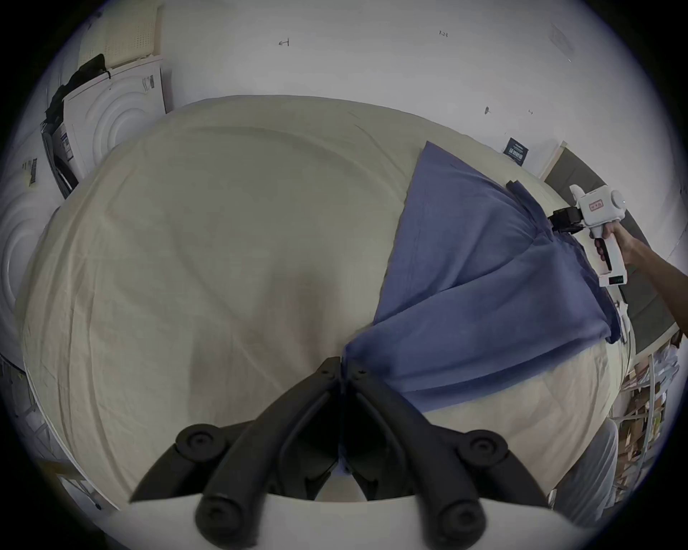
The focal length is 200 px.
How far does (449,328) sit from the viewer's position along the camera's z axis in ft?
0.457

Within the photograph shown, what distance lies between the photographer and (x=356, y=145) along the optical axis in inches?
10.60

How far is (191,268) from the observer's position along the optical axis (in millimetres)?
124

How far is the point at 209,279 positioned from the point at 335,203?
125 mm

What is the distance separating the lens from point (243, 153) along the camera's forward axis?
215mm

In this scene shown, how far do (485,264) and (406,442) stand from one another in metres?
0.192

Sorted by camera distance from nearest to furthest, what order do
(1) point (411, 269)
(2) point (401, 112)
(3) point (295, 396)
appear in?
(3) point (295, 396) < (1) point (411, 269) < (2) point (401, 112)

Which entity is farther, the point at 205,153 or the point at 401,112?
the point at 401,112

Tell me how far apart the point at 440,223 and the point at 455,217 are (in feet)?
0.094

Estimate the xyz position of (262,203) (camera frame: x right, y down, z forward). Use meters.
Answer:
(-0.074, -0.065, 0.166)

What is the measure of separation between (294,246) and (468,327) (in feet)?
0.501

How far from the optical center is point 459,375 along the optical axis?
0.418 ft

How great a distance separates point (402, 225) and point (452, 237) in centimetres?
5.7

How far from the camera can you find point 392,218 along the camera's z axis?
0.186m

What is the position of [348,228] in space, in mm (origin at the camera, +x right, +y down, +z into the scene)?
(3, -40, 167)

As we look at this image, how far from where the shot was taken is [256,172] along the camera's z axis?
7.56 inches

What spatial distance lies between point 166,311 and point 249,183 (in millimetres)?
143

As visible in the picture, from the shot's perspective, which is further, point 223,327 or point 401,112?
point 401,112

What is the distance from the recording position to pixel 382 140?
12.05 inches

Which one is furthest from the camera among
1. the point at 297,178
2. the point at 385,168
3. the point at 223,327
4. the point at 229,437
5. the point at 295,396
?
the point at 385,168

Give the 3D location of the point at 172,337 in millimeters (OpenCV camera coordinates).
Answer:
(-112, 40, 97)

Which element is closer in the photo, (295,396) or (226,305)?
(295,396)

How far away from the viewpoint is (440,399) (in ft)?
0.394
